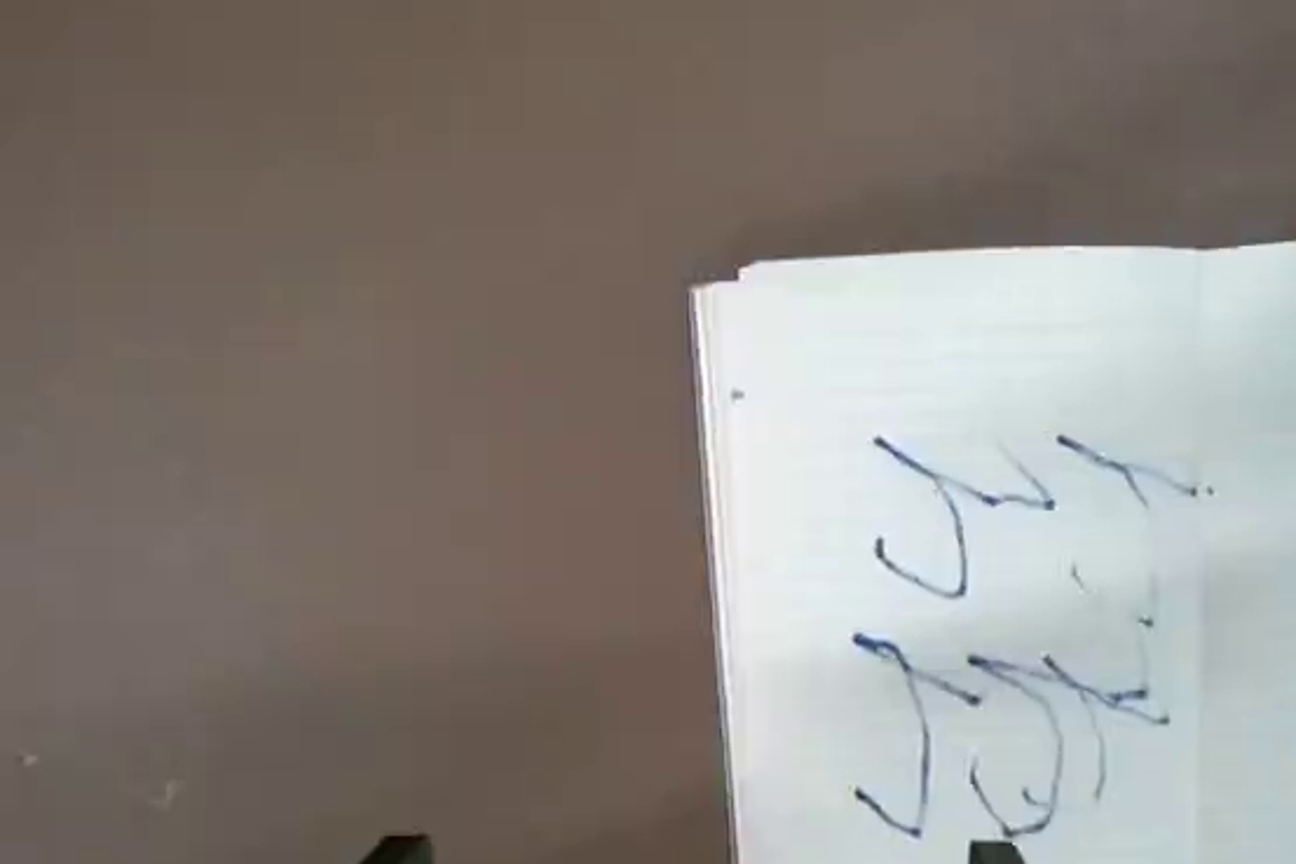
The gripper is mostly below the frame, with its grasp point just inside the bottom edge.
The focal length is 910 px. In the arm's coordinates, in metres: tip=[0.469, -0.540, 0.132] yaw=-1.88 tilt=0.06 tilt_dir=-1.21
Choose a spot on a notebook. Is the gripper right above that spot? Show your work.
Notebook: at (1107, 570)
Going straight down, the gripper lands at: (715, 682)
Gap right in the image ≈ 0.119 m
Gap up in the image ≈ 0.035 m
Image right, in the arm's axes = (cos(yaw), sin(yaw)) = (cos(-1.88), sin(-1.88)) = (-0.304, -0.953)
Image up, in the arm's axes = (-sin(yaw), cos(yaw)) = (0.953, -0.304)
Move = gap right · image right + gap up · image up = 0.119 · (-0.304, -0.953) + 0.035 · (0.953, -0.304) = (-0.003, -0.124) m
Target = tip + move = (0.469, -0.540) + (-0.003, -0.124) = (0.466, -0.664) m
Length of the move = √((-0.003)² + (-0.124)²) = 0.124 m
Lined up (within 0.02 m)? 0.124 ≥ 0.02, so no
